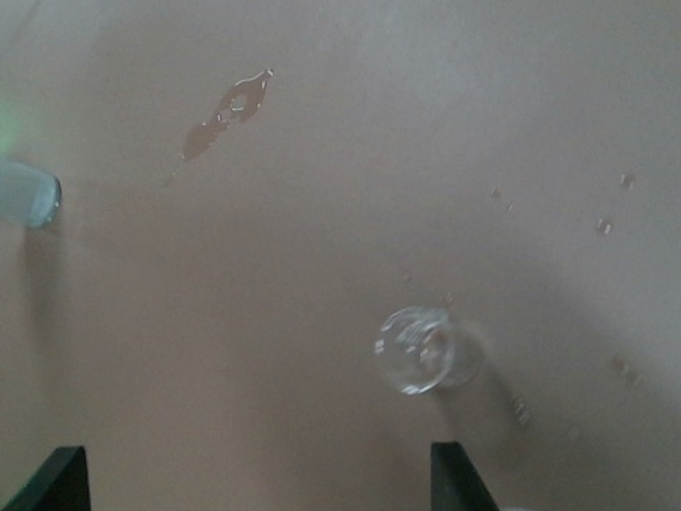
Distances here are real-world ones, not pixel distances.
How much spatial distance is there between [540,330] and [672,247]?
0.301ft

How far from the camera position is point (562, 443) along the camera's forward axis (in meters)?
0.368

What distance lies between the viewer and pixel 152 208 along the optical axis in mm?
609

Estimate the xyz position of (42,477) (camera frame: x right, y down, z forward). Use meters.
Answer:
(-0.067, 0.050, 0.128)

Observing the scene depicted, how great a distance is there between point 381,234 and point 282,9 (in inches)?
10.60

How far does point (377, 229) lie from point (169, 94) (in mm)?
321

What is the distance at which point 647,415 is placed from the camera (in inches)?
13.75

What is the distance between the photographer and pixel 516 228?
0.409 metres

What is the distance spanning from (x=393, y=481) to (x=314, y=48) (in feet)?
1.238

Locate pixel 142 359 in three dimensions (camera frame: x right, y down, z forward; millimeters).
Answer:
(-197, 103, 569)

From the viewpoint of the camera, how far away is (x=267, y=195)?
529 millimetres

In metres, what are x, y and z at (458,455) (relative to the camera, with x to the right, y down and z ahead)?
(0.028, 0.048, 0.142)

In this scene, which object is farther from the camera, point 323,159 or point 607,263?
point 323,159

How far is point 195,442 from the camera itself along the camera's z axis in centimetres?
51.4

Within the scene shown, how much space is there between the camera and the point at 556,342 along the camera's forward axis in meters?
0.381

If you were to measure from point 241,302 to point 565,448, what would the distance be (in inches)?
11.11

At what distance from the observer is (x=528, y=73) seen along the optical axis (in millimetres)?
427

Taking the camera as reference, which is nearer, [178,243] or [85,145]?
[178,243]

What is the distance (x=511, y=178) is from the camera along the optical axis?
0.417 meters

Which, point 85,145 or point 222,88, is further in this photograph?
point 85,145

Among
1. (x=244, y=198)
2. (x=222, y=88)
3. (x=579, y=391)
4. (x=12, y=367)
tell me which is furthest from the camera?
(x=12, y=367)

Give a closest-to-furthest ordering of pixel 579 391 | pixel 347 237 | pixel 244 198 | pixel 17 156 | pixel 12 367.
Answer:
pixel 579 391
pixel 347 237
pixel 244 198
pixel 12 367
pixel 17 156

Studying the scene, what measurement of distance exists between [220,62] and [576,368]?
1.471 feet
